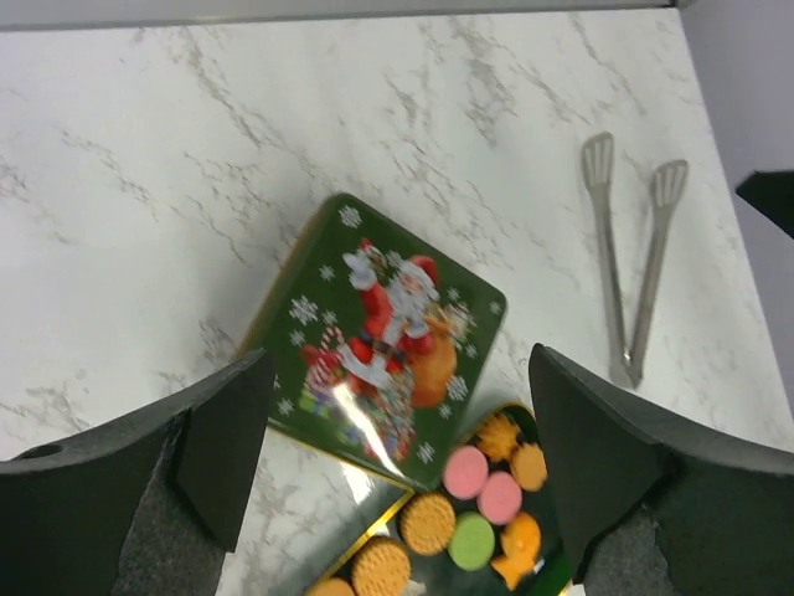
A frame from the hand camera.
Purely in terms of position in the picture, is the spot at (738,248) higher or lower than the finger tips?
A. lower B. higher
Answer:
B. higher
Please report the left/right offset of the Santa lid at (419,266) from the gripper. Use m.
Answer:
0.014 meters to the right
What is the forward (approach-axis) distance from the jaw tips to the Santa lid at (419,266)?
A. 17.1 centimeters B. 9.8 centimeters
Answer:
A. 17.1 centimeters
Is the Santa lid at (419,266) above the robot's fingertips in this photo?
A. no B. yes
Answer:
B. yes
